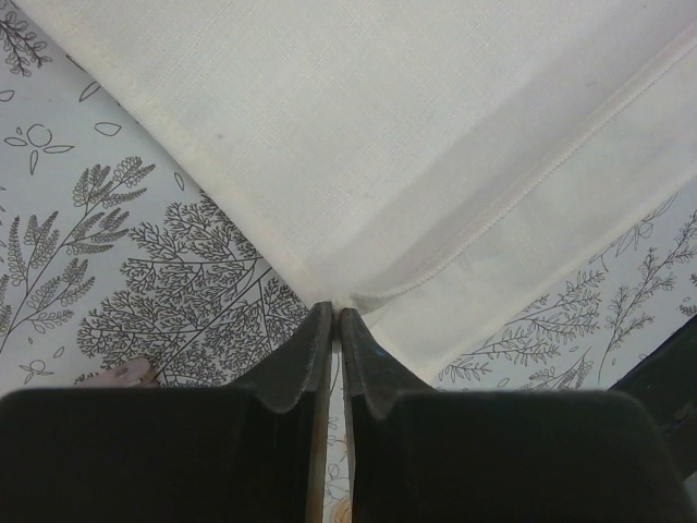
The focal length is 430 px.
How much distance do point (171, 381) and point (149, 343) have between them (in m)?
0.022

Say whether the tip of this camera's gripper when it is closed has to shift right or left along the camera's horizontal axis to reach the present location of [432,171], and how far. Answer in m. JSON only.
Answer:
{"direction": "right", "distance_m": 0.042}

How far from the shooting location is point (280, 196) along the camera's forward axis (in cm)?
17.8

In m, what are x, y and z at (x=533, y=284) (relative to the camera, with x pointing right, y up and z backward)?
(0.102, -0.010, -0.224)

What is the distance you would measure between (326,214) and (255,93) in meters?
0.055

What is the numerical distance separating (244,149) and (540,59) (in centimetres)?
13.3

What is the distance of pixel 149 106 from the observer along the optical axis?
0.526 ft

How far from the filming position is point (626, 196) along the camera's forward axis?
0.216 meters

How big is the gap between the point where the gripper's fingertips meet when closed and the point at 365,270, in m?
0.047

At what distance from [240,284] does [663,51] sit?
0.222m

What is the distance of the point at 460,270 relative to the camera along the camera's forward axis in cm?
20.7

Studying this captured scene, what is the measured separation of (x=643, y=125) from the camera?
0.204 m

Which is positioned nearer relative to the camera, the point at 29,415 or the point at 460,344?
the point at 29,415

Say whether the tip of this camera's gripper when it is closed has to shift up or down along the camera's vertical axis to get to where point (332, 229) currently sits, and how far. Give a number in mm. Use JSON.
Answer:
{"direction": "up", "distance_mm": 34}

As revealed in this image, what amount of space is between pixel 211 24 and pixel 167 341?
13.2cm

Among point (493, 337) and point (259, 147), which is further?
point (493, 337)

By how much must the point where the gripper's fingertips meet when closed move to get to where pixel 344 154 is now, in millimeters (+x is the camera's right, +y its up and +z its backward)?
(3, 64, -28)

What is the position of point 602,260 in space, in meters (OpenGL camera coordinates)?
(0.145, 0.002, -0.234)

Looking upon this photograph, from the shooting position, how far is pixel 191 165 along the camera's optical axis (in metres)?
0.170

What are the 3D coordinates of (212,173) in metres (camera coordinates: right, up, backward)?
(-0.051, 0.037, -0.172)

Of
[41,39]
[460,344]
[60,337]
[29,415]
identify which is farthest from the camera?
[460,344]

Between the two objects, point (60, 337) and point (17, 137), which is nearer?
point (17, 137)

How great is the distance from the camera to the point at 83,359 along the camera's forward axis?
187mm

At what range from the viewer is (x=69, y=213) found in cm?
16.8

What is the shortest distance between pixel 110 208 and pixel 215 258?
0.046m

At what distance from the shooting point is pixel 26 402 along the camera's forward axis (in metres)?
0.033

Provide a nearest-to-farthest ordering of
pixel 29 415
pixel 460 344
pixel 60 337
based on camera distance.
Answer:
pixel 29 415, pixel 60 337, pixel 460 344
